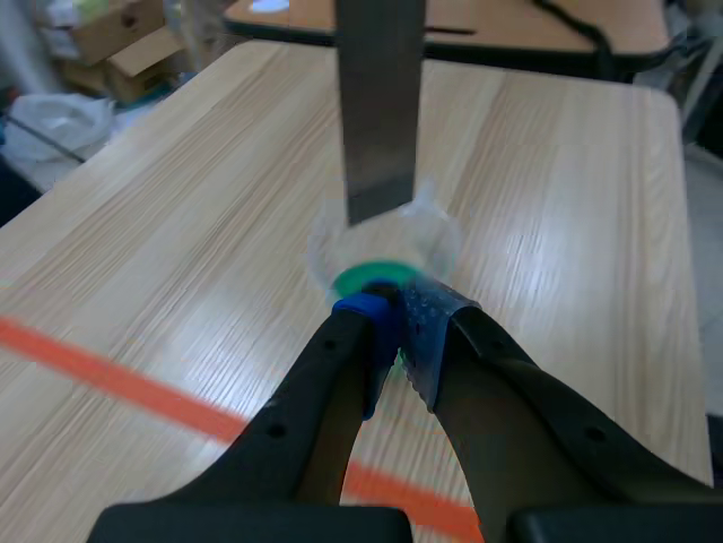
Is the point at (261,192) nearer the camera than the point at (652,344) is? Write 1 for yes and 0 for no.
0
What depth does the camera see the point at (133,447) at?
28.0 cm.
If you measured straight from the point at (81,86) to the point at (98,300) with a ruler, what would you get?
218.0 cm.
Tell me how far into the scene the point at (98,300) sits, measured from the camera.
35.9 cm.
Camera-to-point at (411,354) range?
12.4 cm.
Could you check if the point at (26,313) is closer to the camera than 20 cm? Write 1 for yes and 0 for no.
0
